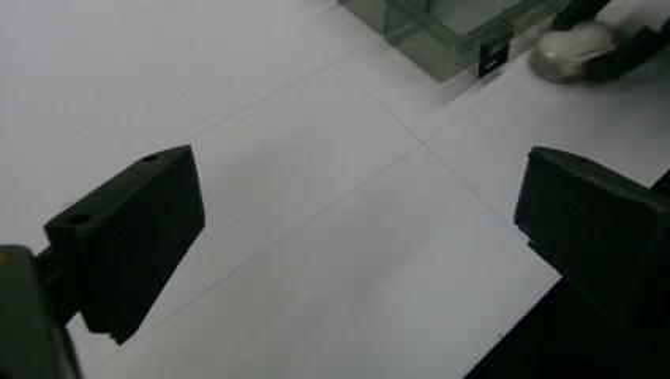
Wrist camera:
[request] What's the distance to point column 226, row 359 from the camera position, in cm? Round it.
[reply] 16 cm
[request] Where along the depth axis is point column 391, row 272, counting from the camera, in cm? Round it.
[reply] 18 cm
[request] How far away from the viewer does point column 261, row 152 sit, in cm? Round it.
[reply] 22 cm
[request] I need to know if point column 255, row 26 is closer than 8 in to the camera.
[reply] No
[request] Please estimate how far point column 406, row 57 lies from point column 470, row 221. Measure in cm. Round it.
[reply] 14 cm
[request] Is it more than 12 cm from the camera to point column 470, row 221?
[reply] Yes
